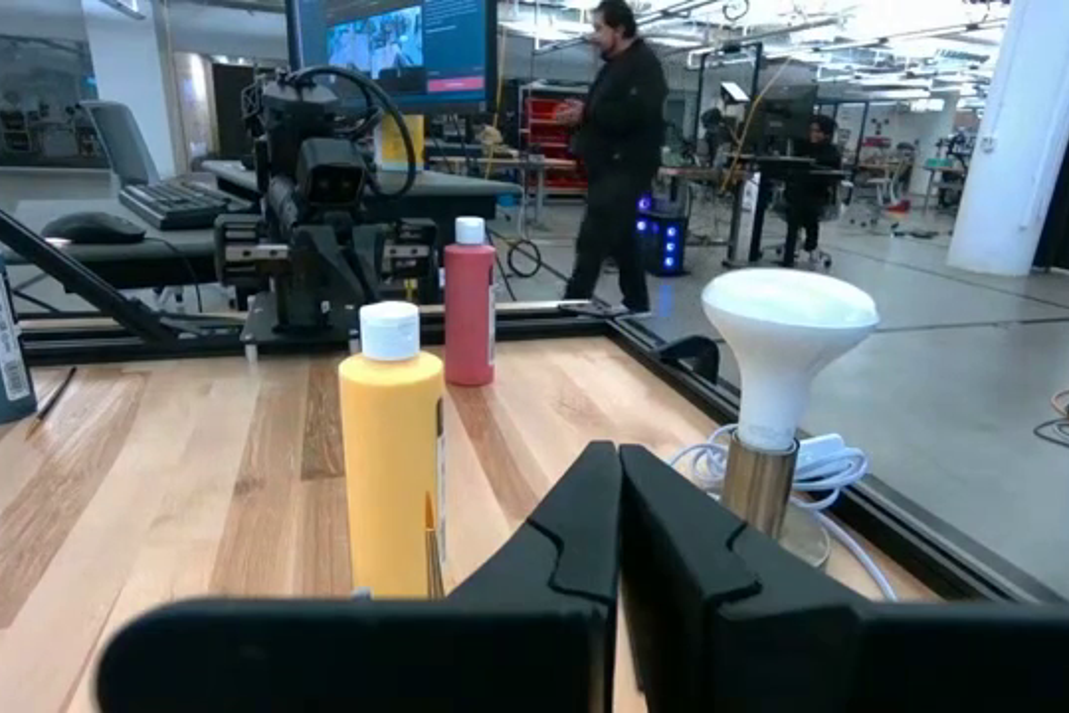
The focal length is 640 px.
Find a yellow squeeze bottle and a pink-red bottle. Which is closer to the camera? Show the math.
Yellow squeeze bottle: pixel (390, 375), depth ≈ 29.6 cm
Pink-red bottle: pixel (470, 256), depth ≈ 60.5 cm
Compare the depths: 29.6 < 60.5
Closer: yellow squeeze bottle
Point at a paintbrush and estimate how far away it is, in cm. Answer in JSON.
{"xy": [430, 525], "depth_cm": 32.8}
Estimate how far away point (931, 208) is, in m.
6.02
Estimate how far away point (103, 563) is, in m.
0.37
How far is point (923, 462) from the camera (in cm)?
247.6
